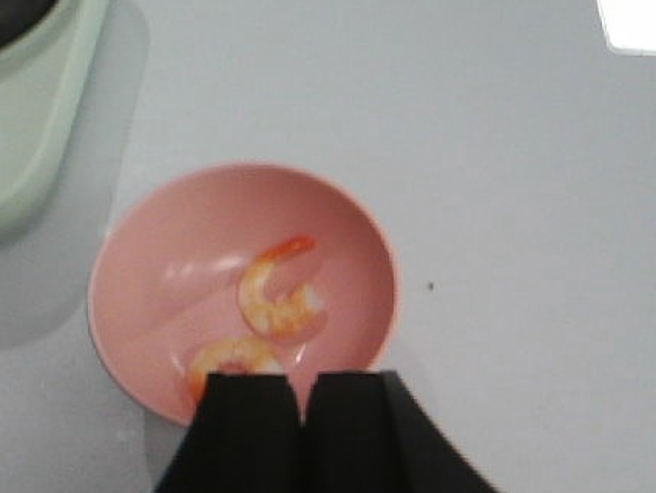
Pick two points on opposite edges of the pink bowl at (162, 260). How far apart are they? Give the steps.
Actual span ≈ 13.2 cm
Edges: (89, 308), (395, 272)
Span in pixels = √((395 - 89)² + (308 - 272)²) = 308 px
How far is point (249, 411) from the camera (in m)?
0.10
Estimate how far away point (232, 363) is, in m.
0.35
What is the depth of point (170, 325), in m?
0.37
